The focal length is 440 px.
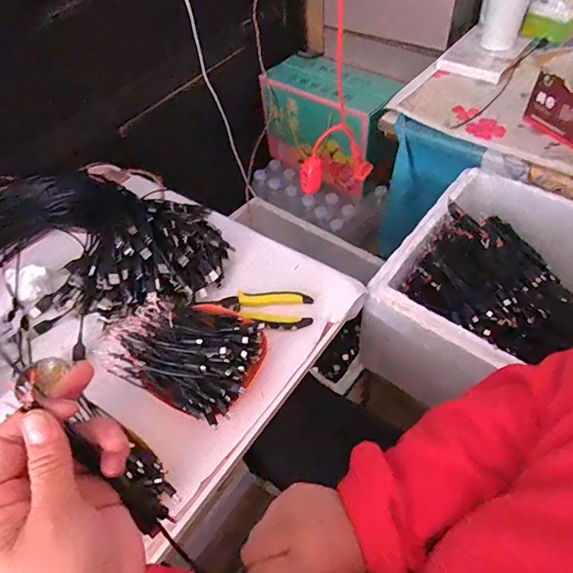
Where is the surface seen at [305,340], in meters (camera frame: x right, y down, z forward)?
(0.024, 0.067, 0.557)

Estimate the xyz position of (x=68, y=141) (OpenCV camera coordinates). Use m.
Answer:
(-0.391, -0.260, 0.797)

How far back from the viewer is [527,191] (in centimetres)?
71.8

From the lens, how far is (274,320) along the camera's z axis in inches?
22.78

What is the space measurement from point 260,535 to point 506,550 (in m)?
0.18

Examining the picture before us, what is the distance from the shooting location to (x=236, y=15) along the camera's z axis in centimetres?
99.0

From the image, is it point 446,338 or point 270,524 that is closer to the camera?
point 270,524

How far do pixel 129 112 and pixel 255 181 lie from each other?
1.461 feet

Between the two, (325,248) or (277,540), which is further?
(325,248)

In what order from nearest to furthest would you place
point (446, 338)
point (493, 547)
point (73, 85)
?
point (493, 547) < point (446, 338) < point (73, 85)

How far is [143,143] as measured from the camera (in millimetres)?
870

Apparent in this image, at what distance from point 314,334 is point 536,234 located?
46.4 centimetres

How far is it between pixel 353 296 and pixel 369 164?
54.4cm

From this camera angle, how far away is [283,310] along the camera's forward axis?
1.923ft

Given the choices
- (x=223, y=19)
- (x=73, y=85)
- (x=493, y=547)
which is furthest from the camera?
(x=223, y=19)

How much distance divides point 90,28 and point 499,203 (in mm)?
752

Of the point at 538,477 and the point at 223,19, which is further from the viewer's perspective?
the point at 223,19

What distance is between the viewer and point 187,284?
604mm

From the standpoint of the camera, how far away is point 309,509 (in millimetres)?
360

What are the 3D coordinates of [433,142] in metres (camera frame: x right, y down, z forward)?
(0.258, -0.254, 0.779)

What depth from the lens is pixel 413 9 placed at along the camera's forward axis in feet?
3.00

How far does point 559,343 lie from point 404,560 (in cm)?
41.6

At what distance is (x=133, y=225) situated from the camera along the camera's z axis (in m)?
0.61
